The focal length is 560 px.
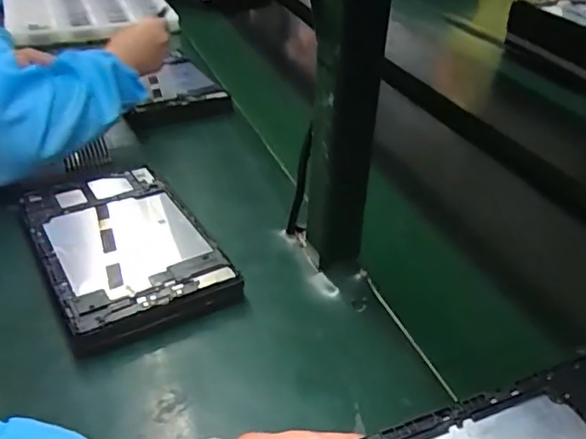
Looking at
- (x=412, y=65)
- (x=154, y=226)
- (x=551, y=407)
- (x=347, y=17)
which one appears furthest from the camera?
(x=412, y=65)

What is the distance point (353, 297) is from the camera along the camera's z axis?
52.8 centimetres

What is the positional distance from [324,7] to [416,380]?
0.30m

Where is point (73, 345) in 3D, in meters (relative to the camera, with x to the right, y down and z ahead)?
(-0.176, 0.102, 0.452)

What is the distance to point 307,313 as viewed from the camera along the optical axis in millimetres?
516

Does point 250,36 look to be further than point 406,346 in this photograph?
Yes

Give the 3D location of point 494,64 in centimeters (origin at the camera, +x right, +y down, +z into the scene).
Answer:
(44.0, -33.9, 122.7)

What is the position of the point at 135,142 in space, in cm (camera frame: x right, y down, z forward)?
(-21.2, -10.4, 75.9)

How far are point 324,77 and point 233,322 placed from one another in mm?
228

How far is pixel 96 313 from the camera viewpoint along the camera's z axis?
0.46 meters

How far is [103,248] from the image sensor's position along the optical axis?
21.31 inches

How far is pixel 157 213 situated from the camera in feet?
1.96

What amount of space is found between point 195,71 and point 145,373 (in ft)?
1.91

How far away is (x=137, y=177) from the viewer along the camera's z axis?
639 millimetres

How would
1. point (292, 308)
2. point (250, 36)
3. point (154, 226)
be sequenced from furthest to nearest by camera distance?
point (250, 36)
point (154, 226)
point (292, 308)

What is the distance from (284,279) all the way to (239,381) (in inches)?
5.09

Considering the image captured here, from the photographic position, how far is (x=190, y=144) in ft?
2.59

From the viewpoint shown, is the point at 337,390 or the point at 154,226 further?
the point at 154,226

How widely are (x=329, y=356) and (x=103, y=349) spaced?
0.19 meters

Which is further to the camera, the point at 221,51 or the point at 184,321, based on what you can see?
the point at 221,51

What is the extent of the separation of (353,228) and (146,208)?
222 mm

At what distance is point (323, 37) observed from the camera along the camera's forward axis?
1.485ft

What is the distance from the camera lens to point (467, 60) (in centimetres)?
121.9
